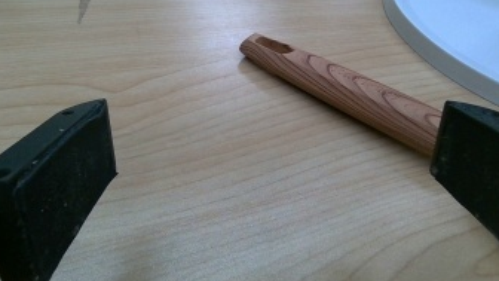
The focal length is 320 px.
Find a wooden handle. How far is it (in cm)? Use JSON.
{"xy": [340, 86], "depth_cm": 15.3}
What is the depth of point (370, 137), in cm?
15.2
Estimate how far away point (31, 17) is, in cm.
19.8
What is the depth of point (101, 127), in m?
0.081
